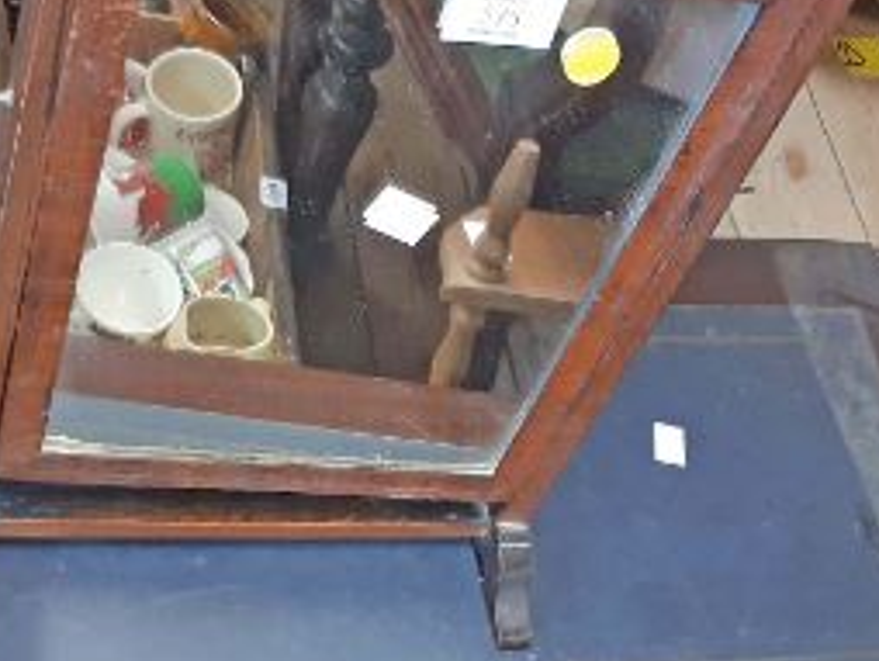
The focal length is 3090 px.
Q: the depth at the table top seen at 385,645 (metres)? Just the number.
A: 1.978
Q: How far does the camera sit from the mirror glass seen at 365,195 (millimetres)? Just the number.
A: 1795
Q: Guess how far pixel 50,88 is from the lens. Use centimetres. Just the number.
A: 161.7
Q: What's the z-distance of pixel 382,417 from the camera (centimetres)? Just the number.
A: 189.8
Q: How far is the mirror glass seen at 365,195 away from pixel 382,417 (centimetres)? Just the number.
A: 16.5
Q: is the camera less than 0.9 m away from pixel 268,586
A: No.
